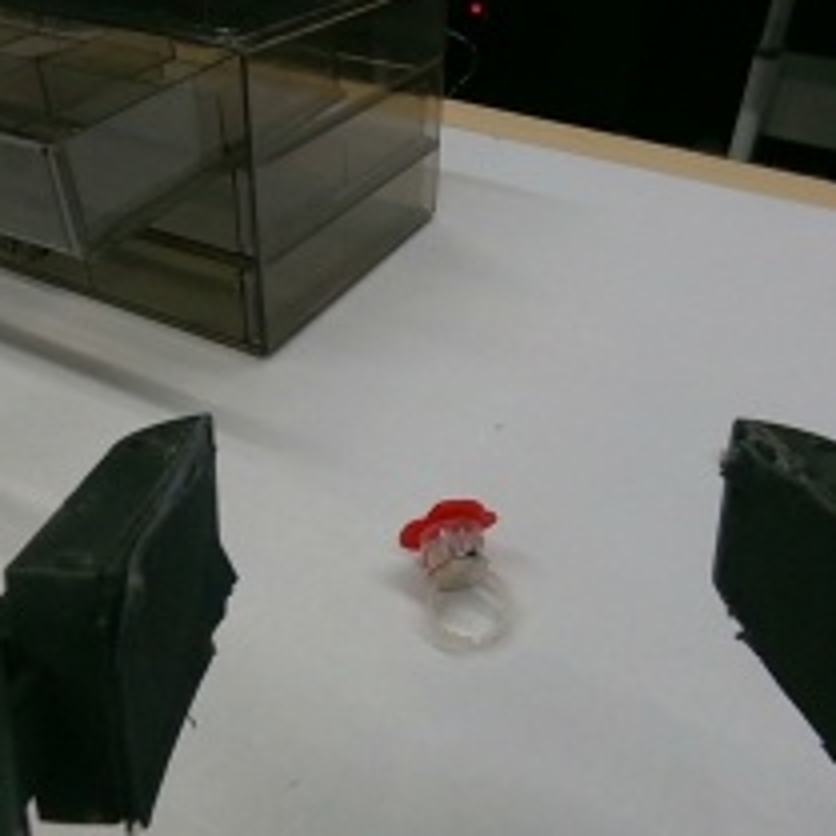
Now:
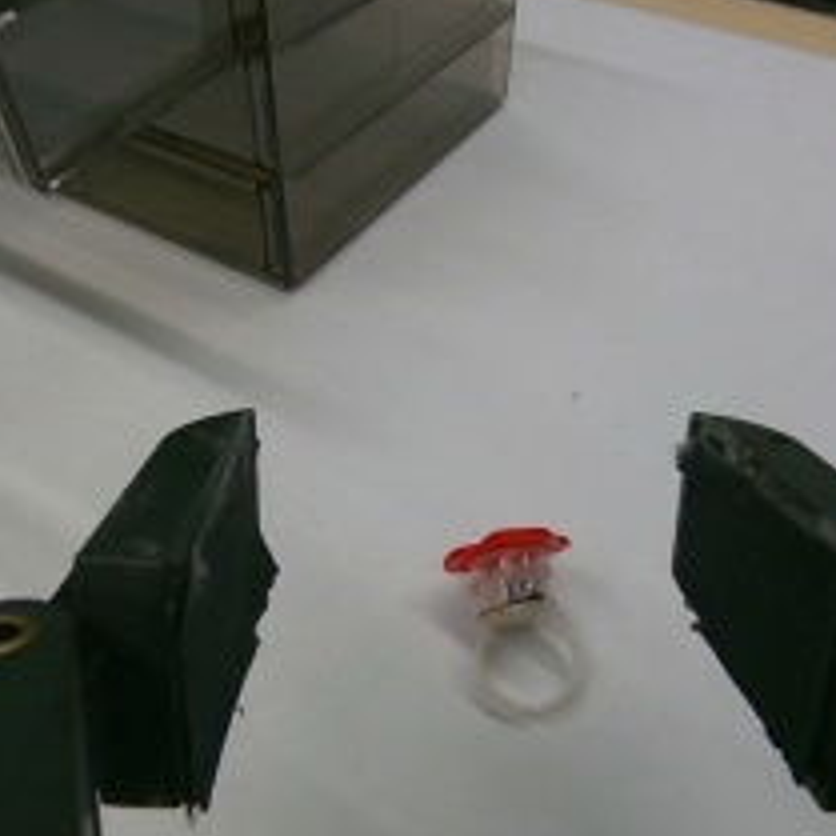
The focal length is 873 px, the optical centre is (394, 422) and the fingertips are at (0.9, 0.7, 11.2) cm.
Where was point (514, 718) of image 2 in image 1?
[458, 650]
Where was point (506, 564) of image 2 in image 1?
[446, 533]
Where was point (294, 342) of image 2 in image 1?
[270, 395]
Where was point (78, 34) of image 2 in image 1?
[103, 155]
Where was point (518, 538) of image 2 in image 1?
[455, 508]
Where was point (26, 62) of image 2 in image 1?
[83, 164]
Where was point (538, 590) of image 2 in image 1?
[473, 549]
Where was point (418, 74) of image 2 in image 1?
[359, 191]
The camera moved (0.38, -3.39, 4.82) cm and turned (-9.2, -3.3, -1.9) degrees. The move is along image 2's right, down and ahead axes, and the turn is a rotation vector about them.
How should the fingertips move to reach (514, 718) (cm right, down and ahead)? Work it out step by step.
In image 1: (458, 650)
Lens distortion: small
Without the rotation = (458, 650) rotated by (9.2, 3.3, 1.9) degrees = (501, 509)
Parallax in y = 509 - 718 = -209 px
Pixels from centre = 509 - 422 = 87 px
Depth = (focal length * move down - pixels from centre * move ahead) / parallax = (873 * (-3.39) - 87 * 4.82) / (-209) = (-2959.47 - 419.34) / (-209) = -3378.81 / (-209) = 16.2 cm
Right of the camera = (x - centre x) * depth / focal length = (514 - 394) * 16.2 / 873 = 2.2 cm
Down from the camera = (y - centre y) * depth / focal length = (718 - 422) * 16.2 / 873 = 5.5 cm
From the fingertips = (right, down, depth) - fingertips = (2.2, 5.5, 16.2) - (0.9, 0.7, 11.2) = (1.3, 4.8, 5.0) cm
Between the fingers? no
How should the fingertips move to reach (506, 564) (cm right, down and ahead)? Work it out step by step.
In image 1: (446, 533)
Lens distortion: small
Without the rotation = (446, 533) rotated by (9.2, 3.3, 1.9) degrees = (495, 395)
Parallax in y = 395 - 564 = -169 px
Pixels from centre = 395 - 422 = -27 px
Depth = (focal length * move down - pixels from centre * move ahead) / parallax = (873 * (-3.39) - (-27) * 4.82) / (-169) = (-2959.47 - (-130.14)) / (-169) = -2829.33 / (-169) = 16.7 cm
Right of the camera = (x - centre x) * depth / focal length = (506 - 394) * 16.7 / 873 = 2.1 cm
Down from the camera = (y - centre y) * depth / focal length = (564 - 422) * 16.7 / 873 = 2.7 cm
From the fingertips = (right, down, depth) - fingertips = (2.1, 2.7, 16.7) - (0.9, 0.7, 11.2) = (1.2, 2.0, 5.5) cm
Between the fingers? no
